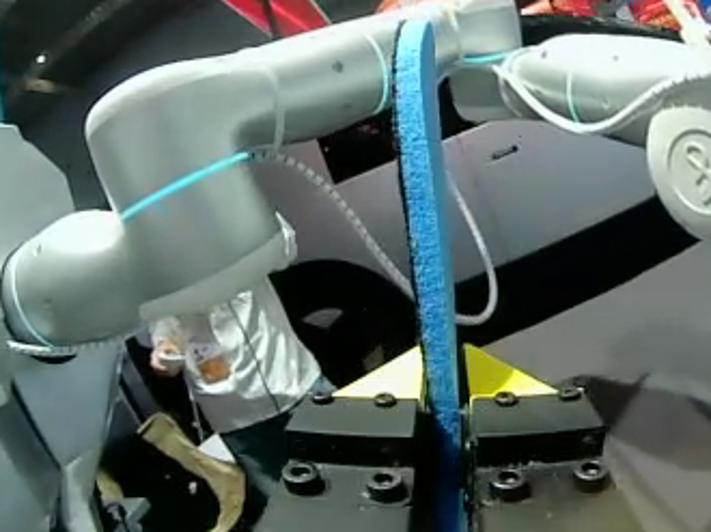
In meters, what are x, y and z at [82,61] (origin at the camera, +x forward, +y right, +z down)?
(5.642, -4.385, -2.811)

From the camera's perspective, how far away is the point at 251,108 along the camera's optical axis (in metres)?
0.356

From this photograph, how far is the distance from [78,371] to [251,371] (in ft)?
2.459

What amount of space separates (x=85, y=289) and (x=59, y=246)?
0.049 metres

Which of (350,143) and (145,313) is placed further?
(350,143)

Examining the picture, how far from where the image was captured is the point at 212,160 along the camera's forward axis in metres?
0.334

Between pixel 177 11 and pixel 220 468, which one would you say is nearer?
pixel 220 468

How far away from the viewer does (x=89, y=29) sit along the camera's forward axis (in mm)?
5194

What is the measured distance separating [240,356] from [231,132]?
91.3cm

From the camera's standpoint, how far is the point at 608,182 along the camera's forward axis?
234.3 centimetres

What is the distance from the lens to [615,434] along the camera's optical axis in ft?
1.582

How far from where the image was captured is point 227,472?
1.682 metres

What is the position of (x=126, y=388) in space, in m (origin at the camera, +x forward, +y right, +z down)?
(3.880, -2.212, 1.234)

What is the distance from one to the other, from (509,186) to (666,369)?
2076 mm

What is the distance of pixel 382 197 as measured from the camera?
2.610 meters

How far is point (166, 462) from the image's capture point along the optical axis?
69.70 inches

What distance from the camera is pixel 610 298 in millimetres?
842

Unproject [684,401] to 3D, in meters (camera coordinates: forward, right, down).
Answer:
(0.449, 0.394, 0.193)

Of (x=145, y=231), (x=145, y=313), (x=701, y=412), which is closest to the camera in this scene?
(x=145, y=231)

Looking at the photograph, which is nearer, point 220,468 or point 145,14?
point 220,468

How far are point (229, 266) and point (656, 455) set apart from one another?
0.480 metres

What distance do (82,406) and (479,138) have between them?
94.66 inches

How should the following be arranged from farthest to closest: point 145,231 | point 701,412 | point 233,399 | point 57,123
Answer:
1. point 57,123
2. point 233,399
3. point 701,412
4. point 145,231
